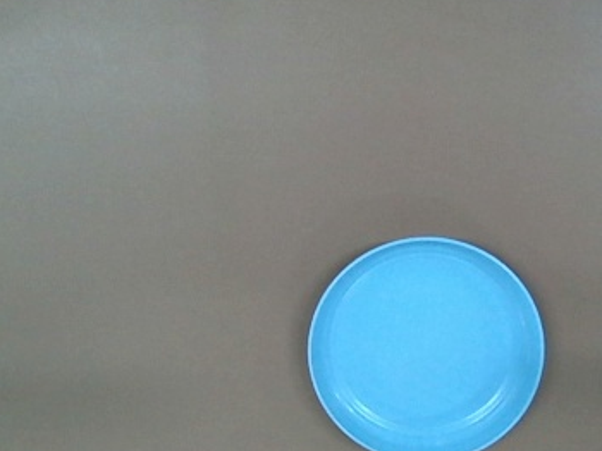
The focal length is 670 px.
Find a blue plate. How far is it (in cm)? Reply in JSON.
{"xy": [425, 334], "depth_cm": 57.5}
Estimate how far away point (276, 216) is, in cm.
56.3
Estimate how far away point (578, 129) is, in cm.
54.8
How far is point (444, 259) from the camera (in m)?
0.562
